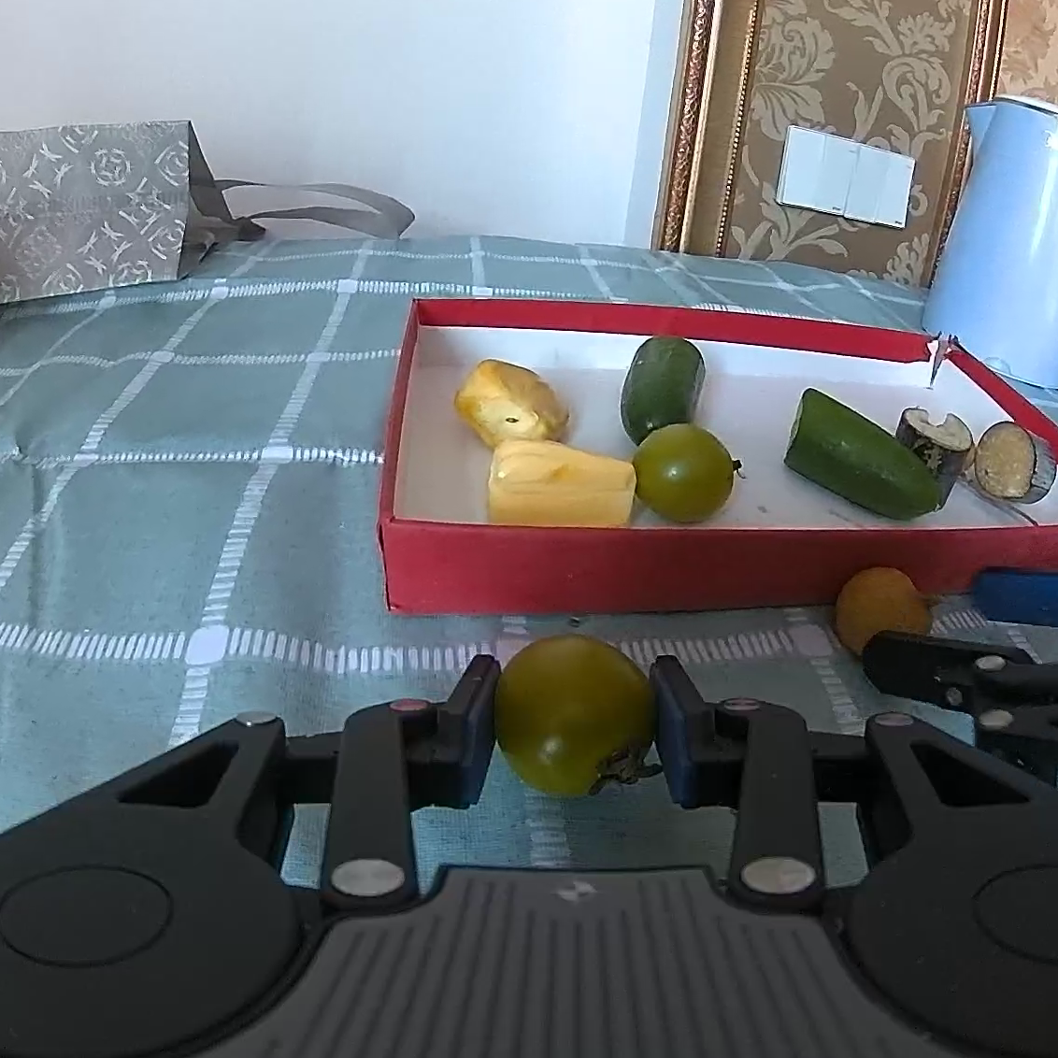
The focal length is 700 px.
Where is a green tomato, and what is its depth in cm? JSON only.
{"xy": [683, 470], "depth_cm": 23.2}
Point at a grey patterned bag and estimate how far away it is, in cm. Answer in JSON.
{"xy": [55, 208], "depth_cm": 36.2}
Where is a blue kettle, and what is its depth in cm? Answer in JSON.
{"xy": [1021, 272], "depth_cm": 45.5}
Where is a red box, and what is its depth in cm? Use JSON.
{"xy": [454, 563], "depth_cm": 18.7}
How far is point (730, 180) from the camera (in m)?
0.660
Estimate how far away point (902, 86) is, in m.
0.628
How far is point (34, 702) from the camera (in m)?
0.145
